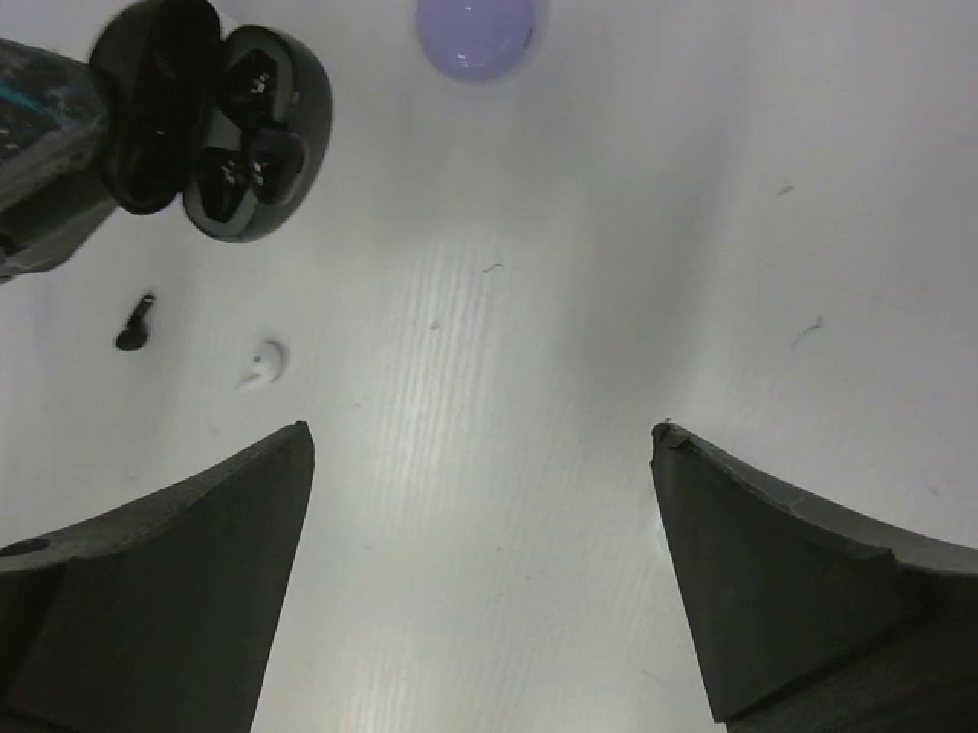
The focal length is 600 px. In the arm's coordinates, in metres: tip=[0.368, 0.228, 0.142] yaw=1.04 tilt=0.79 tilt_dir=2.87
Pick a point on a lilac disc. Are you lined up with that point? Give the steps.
Lilac disc: pixel (474, 38)
Going straight down, the gripper lands at: (553, 368)
Offset right in the image ~ -0.030 m
Offset up in the image ~ 0.136 m
Image right, in the arm's axes = (cos(yaw), sin(yaw)) = (cos(1.04), sin(1.04)) = (0.506, 0.862)
Image up, in the arm's axes = (-sin(yaw), cos(yaw)) = (-0.862, 0.506)
Move = offset right * image right + offset up * image up = -0.030 * (0.506, 0.862) + 0.136 * (-0.862, 0.506) = (-0.132, 0.043) m
Goal = tip + move = (0.368, 0.228) + (-0.132, 0.043) = (0.236, 0.271) m
Length of the move = sqrt((-0.132)**2 + 0.043**2) = 0.139 m
Lined up (within 0.02 m)? 0.139 >= 0.02, so no
